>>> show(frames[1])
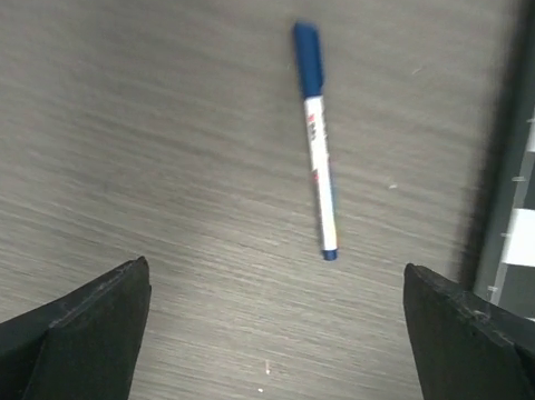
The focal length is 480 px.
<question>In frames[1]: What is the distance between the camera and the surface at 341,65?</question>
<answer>28.2 cm</answer>
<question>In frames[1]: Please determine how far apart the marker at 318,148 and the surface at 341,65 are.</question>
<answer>5.0 cm</answer>
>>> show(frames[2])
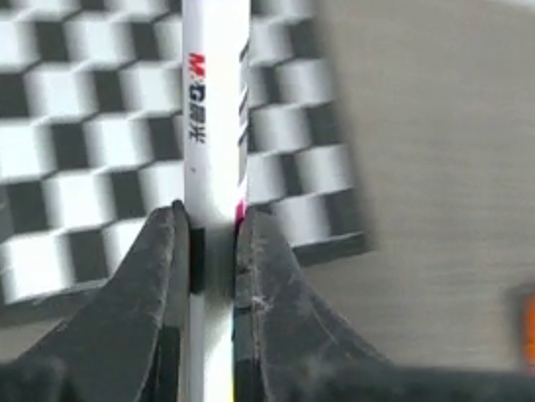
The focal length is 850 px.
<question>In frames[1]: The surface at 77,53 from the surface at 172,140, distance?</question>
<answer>6.9 cm</answer>
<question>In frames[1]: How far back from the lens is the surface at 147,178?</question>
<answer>28.7 cm</answer>
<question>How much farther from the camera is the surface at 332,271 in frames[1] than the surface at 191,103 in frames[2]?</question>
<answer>17.9 cm</answer>
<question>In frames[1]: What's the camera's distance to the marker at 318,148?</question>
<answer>28.5 cm</answer>
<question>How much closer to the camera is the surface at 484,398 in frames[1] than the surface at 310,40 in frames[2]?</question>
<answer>60.5 cm</answer>
